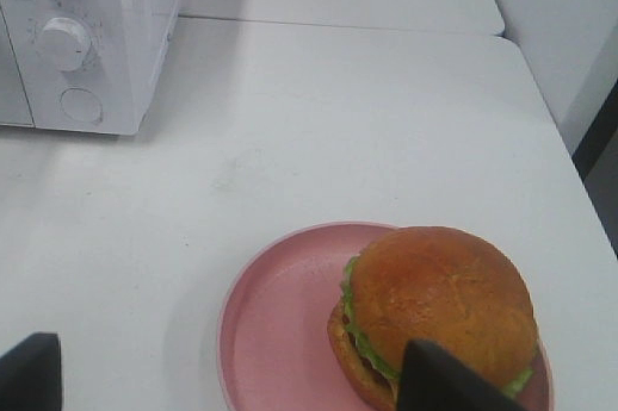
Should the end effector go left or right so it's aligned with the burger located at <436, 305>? Right
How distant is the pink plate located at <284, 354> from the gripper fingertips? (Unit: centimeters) 27.0 cm
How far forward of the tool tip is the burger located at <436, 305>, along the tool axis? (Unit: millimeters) 162 mm
